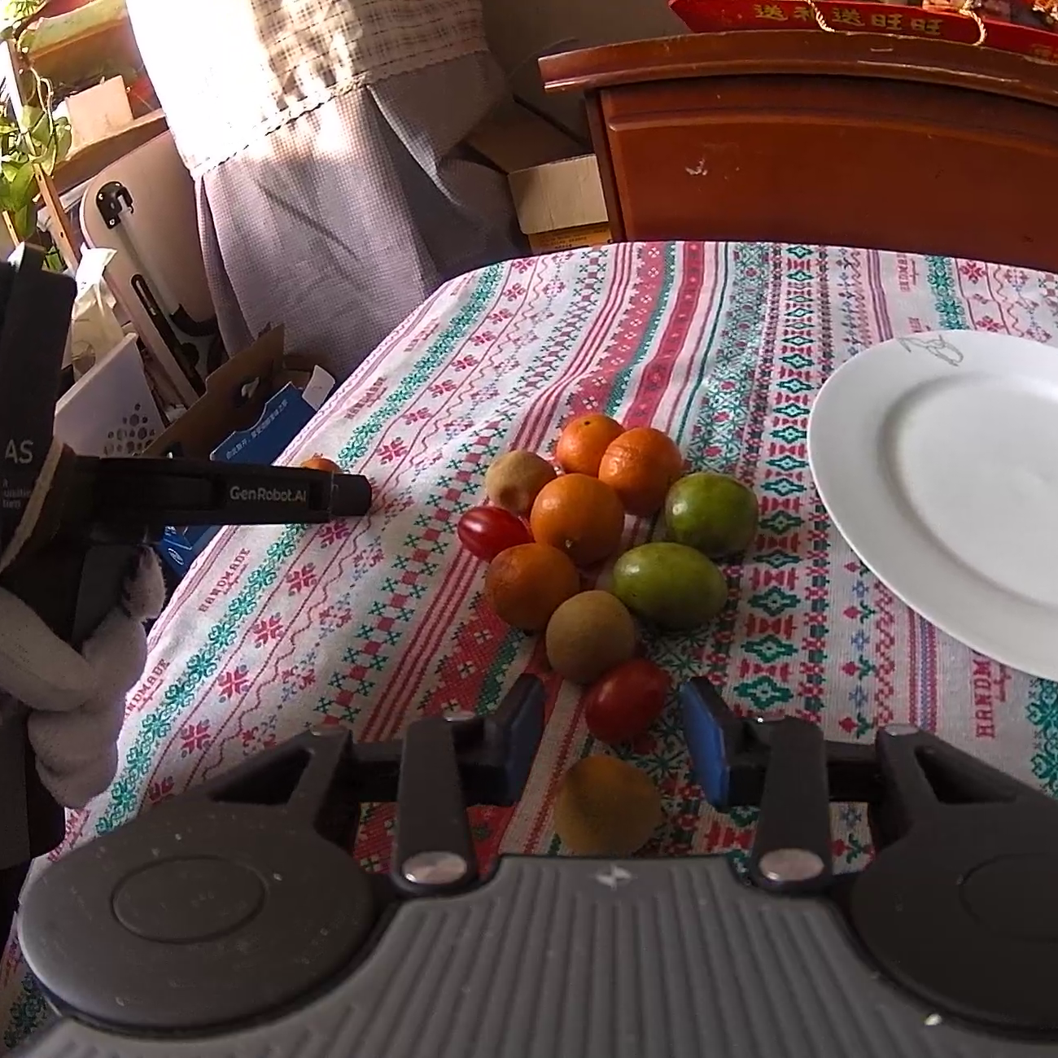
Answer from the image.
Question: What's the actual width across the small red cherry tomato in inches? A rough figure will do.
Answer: 1

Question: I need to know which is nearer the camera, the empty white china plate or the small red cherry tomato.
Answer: small red cherry tomato

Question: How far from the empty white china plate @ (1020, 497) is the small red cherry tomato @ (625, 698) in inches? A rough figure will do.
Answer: 7

